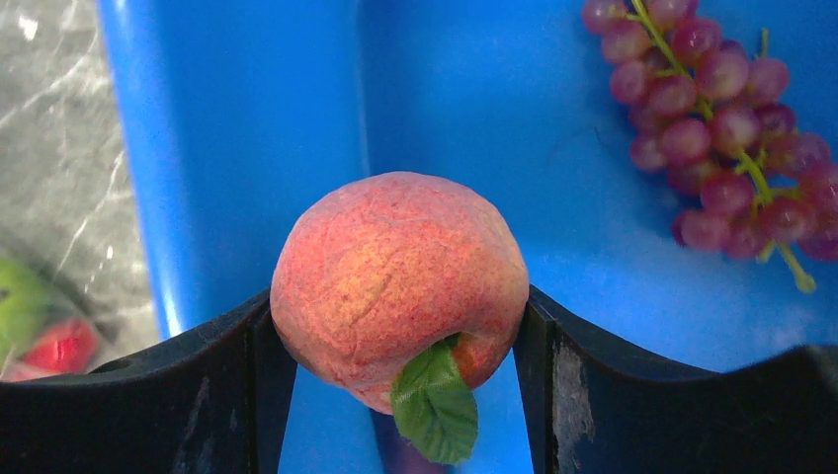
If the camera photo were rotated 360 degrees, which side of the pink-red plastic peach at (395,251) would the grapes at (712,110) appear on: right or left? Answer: Right
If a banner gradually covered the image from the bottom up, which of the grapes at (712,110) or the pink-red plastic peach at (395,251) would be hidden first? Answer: The pink-red plastic peach
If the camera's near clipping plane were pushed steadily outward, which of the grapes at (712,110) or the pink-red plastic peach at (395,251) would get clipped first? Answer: The pink-red plastic peach
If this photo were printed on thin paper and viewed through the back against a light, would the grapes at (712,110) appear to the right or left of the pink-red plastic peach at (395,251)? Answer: Left
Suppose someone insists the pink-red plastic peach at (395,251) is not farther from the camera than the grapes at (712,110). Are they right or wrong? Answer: Right
